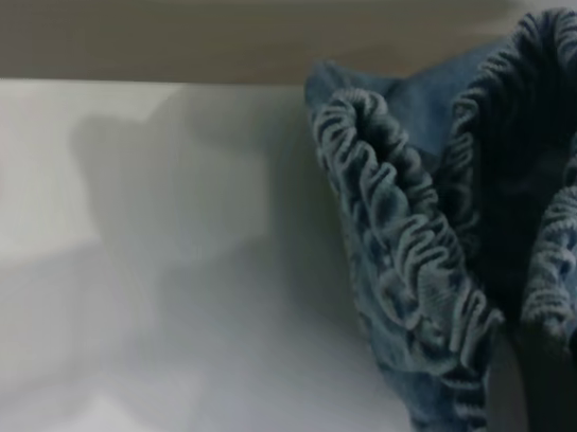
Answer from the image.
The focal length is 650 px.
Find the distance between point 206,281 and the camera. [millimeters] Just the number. 270
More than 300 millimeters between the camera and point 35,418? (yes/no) no
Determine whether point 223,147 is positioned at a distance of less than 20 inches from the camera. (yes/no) yes
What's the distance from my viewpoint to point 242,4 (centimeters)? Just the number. 29.9
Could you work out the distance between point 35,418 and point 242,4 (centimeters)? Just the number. 19.2
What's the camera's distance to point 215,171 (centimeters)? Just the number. 27.8
